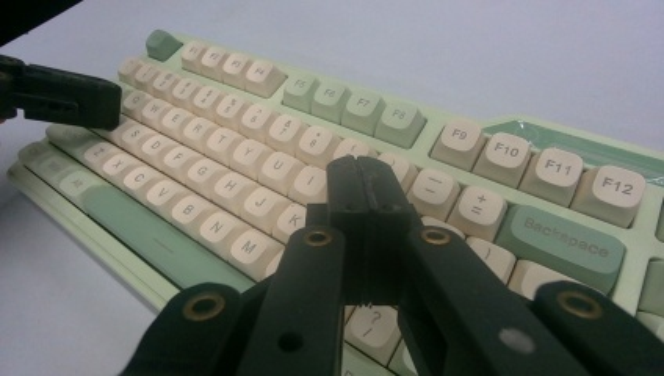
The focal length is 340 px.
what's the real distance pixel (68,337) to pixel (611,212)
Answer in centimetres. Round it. That's roughly 23 cm.
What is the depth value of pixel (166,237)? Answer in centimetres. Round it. I'd say 15 cm.
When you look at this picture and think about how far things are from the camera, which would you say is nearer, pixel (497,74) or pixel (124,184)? Pixel (124,184), it seems.
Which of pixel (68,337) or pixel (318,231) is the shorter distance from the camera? Pixel (318,231) is nearer.
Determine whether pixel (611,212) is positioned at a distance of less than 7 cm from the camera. no
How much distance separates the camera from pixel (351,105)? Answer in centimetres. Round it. Its depth is about 16 cm.
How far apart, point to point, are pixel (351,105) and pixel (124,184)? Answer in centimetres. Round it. About 12 cm.
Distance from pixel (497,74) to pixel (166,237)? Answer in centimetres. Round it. Around 21 cm, point to point.
